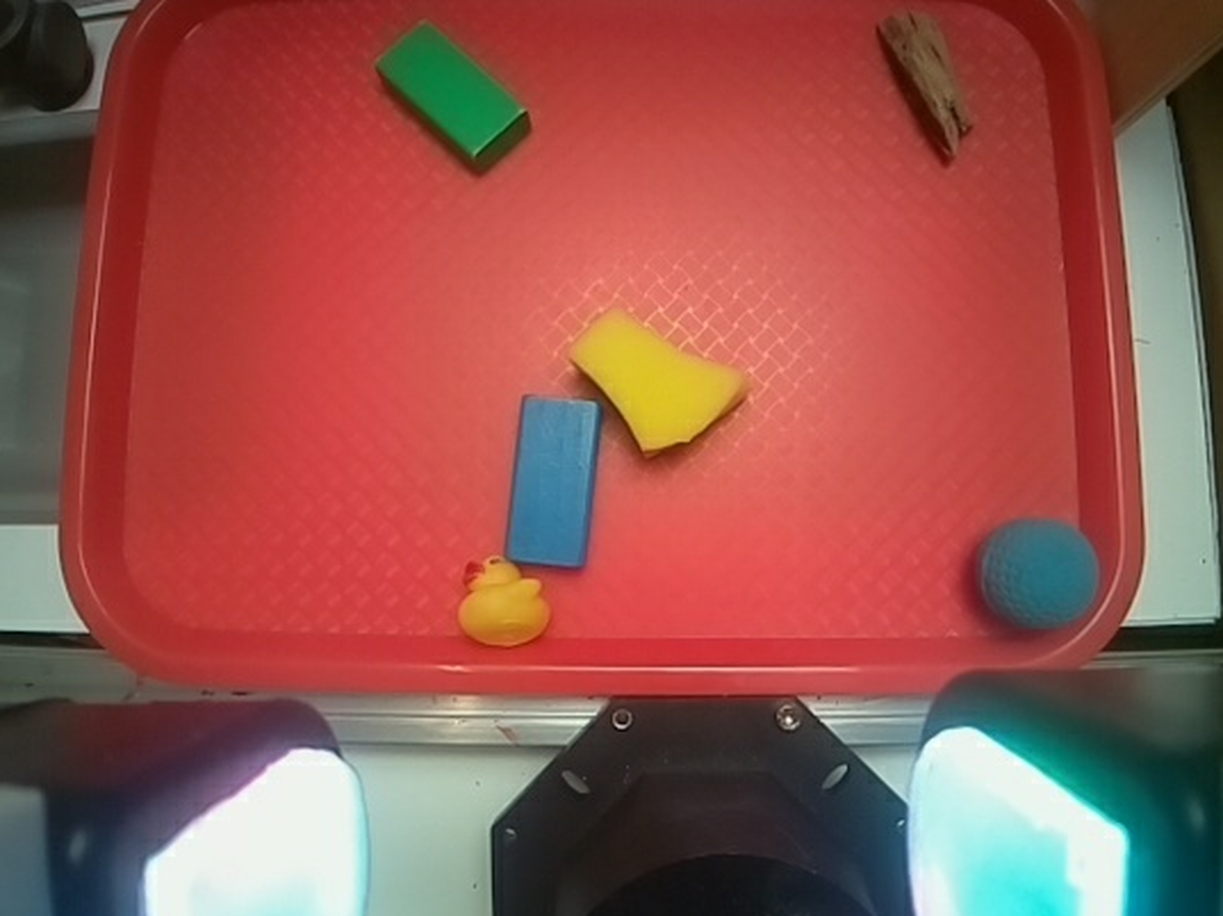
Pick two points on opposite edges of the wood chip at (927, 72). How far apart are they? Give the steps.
Real span ≈ 6.0 cm
Edge pixels: (899, 13), (960, 140)
Apparent span = √((960 − 899)² + (140 − 13)²) = 141 px
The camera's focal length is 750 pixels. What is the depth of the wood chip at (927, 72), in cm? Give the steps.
Depth = focal length × real span / apparent span = 750 × 6.0 / 141 = 31.9 cm
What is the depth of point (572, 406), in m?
0.292
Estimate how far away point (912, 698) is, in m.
0.288
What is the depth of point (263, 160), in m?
0.316
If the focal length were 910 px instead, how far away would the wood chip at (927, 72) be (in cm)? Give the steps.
Depth = focal length × real span / apparent span = 910 × 6.0 / 141 = 38.7 cm
